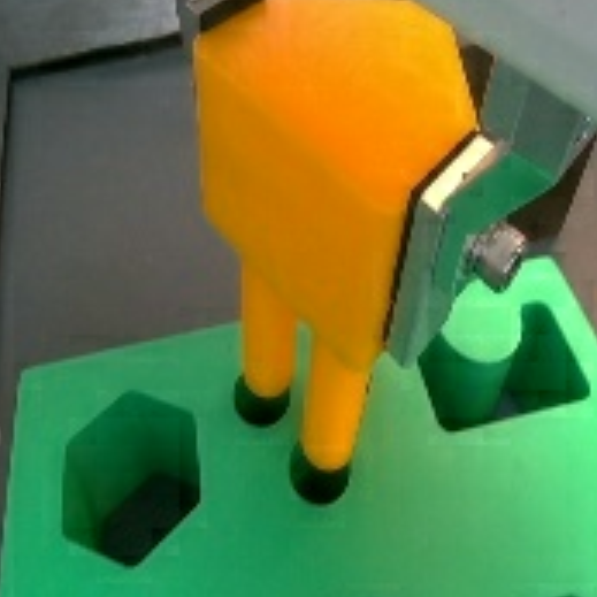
Work out how far pixel (246, 405) is from pixel (495, 578). Measure in cm. Number only. 10.0
How much more remote from the camera is pixel (246, 405) than pixel (43, 588) in cm? Number only. 4.6
Am I right that pixel (333, 288) is closer to the camera than pixel (495, 578), or not? (yes/no) yes
Estimate how far from the lens pixel (301, 267) is. Measure in cm. Number only. 14.1
At what distance from the camera does pixel (346, 274) appear in cm? Number only. 13.1
Is pixel (422, 291) more distant from the camera than 6 cm? (yes/no) yes
